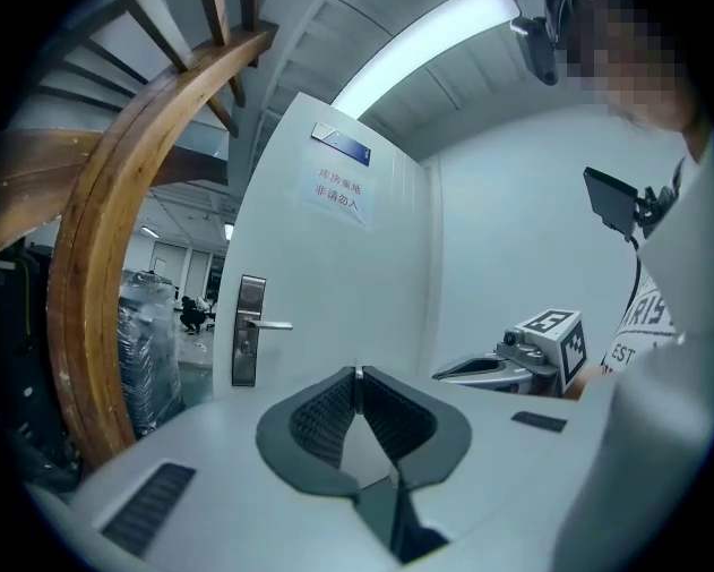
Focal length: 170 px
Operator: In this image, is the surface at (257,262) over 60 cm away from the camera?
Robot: no
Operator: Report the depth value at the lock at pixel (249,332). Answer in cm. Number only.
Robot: 44.4
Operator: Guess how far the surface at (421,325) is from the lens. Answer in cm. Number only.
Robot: 83.9
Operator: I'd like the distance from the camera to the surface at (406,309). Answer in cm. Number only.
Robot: 78.4
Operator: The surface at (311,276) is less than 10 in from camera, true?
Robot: no
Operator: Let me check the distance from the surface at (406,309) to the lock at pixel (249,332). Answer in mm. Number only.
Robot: 646
